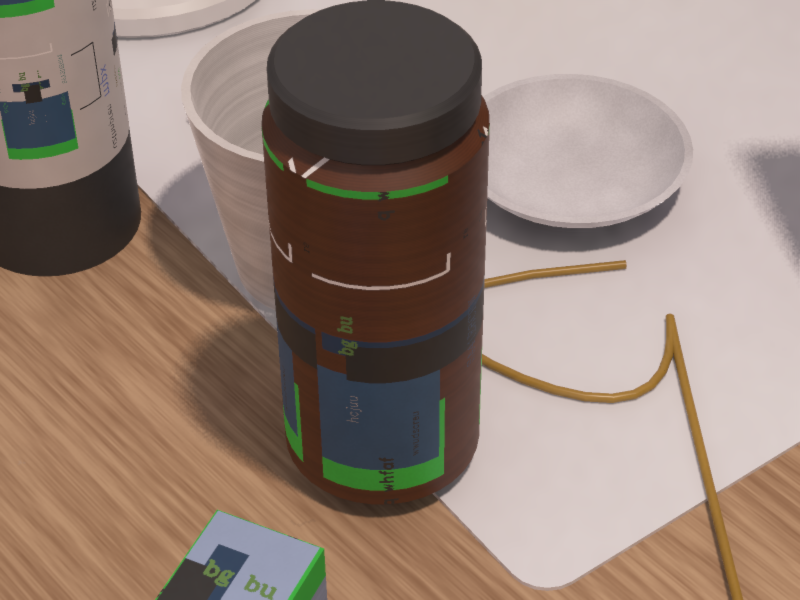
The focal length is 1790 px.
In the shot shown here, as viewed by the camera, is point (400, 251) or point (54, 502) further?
point (54, 502)

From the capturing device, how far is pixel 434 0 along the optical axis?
0.742 meters

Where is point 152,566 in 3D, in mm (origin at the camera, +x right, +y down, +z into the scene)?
(-73, 79, 532)

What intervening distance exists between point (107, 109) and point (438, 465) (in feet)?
0.550

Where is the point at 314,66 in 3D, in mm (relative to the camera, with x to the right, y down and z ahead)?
(-22, -60, 459)

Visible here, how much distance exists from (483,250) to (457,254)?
1.9 centimetres

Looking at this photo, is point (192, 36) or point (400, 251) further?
point (192, 36)

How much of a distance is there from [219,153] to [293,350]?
7.9 cm

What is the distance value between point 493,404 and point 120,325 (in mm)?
131

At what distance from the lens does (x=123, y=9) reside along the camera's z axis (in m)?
0.715

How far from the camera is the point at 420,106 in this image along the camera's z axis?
44.7 cm

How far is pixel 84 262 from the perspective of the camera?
2.047 ft

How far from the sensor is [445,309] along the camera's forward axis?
1.612ft

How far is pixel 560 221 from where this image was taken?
0.614 meters

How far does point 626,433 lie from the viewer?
567mm

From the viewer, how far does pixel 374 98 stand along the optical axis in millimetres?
449

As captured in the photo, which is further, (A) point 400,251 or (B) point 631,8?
(B) point 631,8

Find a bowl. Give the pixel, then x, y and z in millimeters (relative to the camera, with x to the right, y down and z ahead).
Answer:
(582, 150), at (68, -55, 664)
